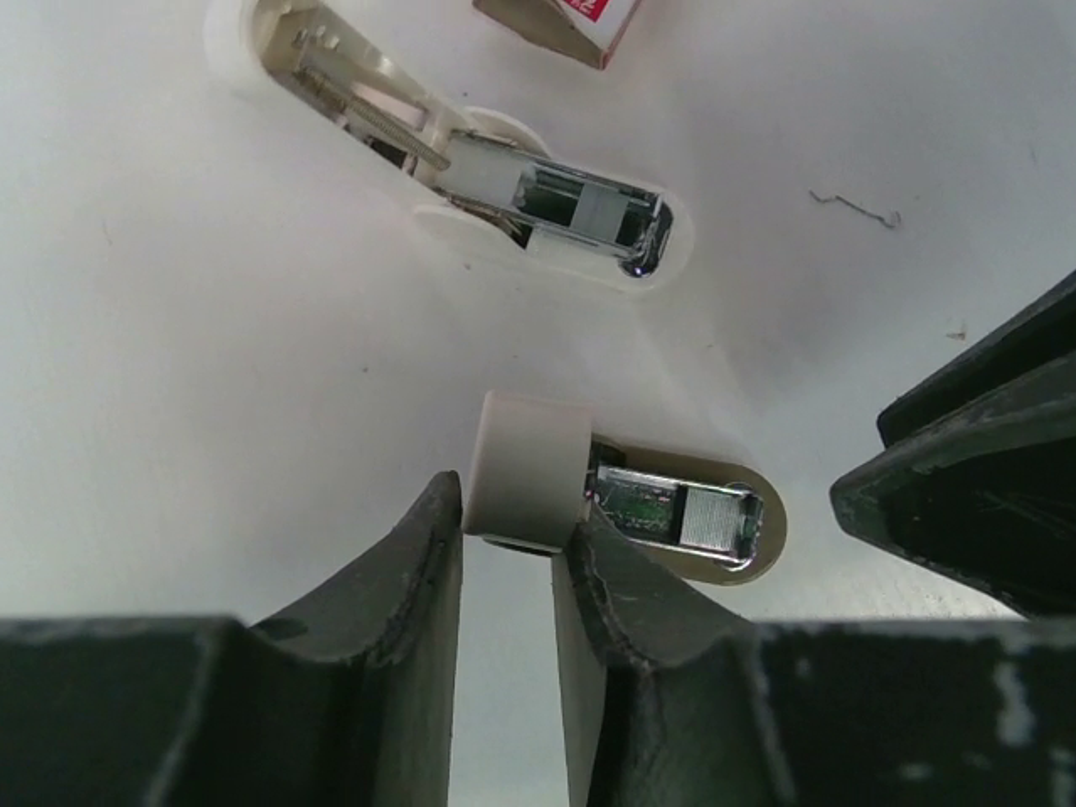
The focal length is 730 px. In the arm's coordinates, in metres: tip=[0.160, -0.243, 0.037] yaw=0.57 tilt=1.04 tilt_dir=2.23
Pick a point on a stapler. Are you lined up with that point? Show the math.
Stapler: at (682, 519)
Where the gripper would land if lowered vertically: (526, 496)
Gap right in the picture ≈ 0.037 m
Gap up in the picture ≈ -0.006 m
Picture right, in the arm's axes = (cos(yaw), sin(yaw)) = (cos(0.57), sin(0.57)) = (0.842, 0.540)
Picture up, in the arm's axes = (-sin(yaw), cos(yaw)) = (-0.540, 0.842)
Move = gap right × picture right + gap up × picture up = 0.037 × (0.842, 0.540) + (-0.006) × (-0.540, 0.842) = (0.034, 0.015) m
New position = tip + move = (0.160, -0.243) + (0.034, 0.015) = (0.194, -0.228) m
Distance to move = √(0.034² + 0.015²) = 0.037 m
Lined up (within 0.02 m)? 0.037 ≥ 0.02, so no
